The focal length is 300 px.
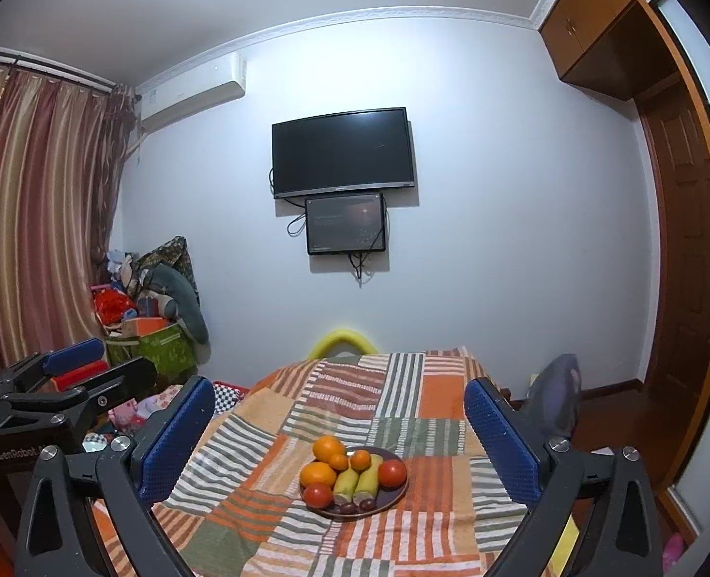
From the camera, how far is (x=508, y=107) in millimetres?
1279

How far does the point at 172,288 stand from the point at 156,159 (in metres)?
0.97

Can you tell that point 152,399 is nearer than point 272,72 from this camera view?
Yes

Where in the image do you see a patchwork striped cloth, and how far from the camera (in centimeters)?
[346,398], 71.9 centimeters

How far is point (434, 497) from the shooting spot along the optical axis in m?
0.39

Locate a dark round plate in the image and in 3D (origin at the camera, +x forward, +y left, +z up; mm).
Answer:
(391,500), at (387, -63, -335)

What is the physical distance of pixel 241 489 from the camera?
42.3 centimetres

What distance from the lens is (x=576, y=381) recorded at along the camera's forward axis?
1167 mm

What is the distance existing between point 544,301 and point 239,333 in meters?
1.76

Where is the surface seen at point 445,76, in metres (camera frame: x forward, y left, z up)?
(1.304, -0.523, 1.180)

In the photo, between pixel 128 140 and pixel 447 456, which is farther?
pixel 128 140

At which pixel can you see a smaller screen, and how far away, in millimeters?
(346, 224), 1422 millimeters

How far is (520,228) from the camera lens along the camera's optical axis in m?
1.38

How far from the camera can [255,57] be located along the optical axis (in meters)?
1.43

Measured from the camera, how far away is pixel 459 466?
18.03 inches

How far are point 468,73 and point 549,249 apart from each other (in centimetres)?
107.2

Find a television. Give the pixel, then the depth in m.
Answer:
(343, 151), 1.383 m

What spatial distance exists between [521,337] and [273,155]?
1.65 meters

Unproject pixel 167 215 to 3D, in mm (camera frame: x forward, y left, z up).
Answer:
(1648, 1226, 495)

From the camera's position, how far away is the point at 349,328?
5.163ft

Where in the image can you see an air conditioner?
[192,90]

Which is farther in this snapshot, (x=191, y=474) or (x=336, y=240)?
(x=336, y=240)
